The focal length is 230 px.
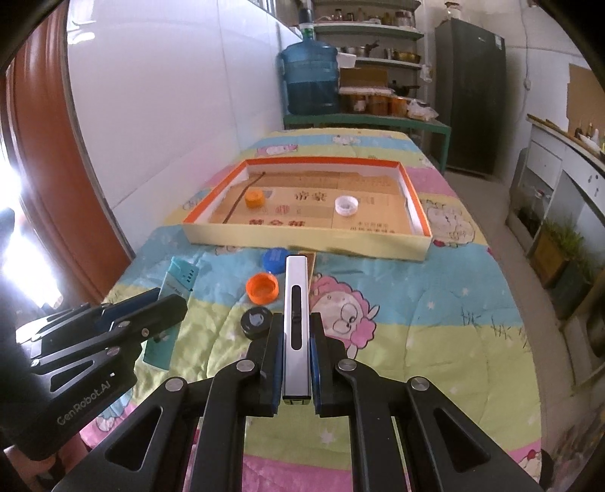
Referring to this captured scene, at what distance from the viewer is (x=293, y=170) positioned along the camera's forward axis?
42.4 cm

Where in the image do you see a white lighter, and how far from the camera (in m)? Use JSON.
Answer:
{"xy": [298, 314], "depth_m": 0.109}

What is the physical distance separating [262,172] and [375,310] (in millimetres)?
355

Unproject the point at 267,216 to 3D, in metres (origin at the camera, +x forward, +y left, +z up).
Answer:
(0.316, 0.042, 0.059)

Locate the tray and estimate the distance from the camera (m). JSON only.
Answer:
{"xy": [303, 237], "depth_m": 0.246}

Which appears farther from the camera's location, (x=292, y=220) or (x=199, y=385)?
(x=292, y=220)

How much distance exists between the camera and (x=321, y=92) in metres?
0.898

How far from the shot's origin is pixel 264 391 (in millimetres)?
69

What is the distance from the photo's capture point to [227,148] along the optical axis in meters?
0.536

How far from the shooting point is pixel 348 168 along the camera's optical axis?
0.401 m

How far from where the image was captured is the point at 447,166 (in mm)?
1664

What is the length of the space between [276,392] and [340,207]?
275 mm

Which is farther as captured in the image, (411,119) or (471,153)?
(471,153)

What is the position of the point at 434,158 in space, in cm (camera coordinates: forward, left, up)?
(185.4, -133.6, 98.6)

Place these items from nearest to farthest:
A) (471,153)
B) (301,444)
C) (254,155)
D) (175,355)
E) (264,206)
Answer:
(301,444) → (175,355) → (264,206) → (254,155) → (471,153)

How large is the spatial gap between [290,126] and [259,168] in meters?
0.736

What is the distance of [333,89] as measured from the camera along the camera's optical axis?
885 millimetres

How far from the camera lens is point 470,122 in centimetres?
132.0

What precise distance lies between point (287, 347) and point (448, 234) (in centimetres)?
27.3
